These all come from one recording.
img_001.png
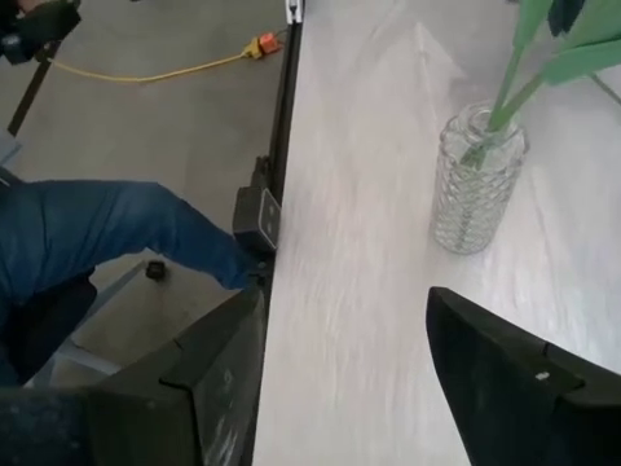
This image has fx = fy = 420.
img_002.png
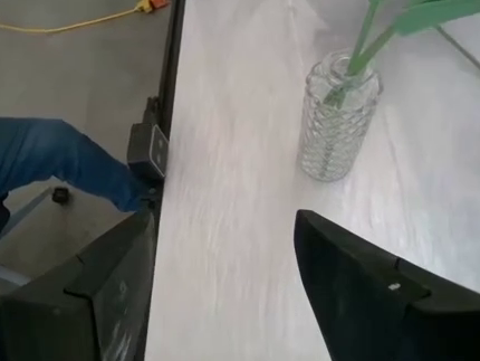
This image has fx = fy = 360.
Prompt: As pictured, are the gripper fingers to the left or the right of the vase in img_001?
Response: left

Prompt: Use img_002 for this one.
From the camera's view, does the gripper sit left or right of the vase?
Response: left

